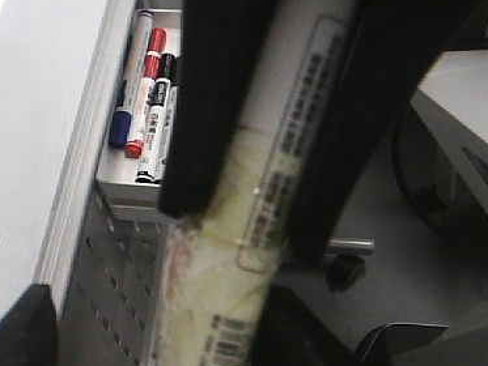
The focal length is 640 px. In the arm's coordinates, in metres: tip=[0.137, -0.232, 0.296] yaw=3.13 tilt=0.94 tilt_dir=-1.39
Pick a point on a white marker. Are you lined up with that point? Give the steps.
White marker: pixel (261, 239)
Spot straight below the gripper: (154, 331)
Error right in the picture: about 0.021 m
Error up in the picture: about 0.008 m
Picture right, in the arm's axes = (cos(yaw), sin(yaw)) = (cos(3.13), sin(3.13)) = (-1.000, 0.012)
Picture up, in the arm's axes = (-sin(yaw), cos(yaw)) = (-0.012, -1.000)
Move = error right * picture right + error up * picture up = 0.021 * (-1.000, 0.012) + 0.008 * (-0.012, -1.000) = (-0.021, -0.008) m
Target = tip + move = (0.137, -0.232) + (-0.021, -0.008) = (0.116, -0.240) m
Distance to move = sqrt((-0.021)^2 + (-0.008)^2) = 0.022 m
Lined up (within 0.02 m)? 0.022 >= 0.02, so no
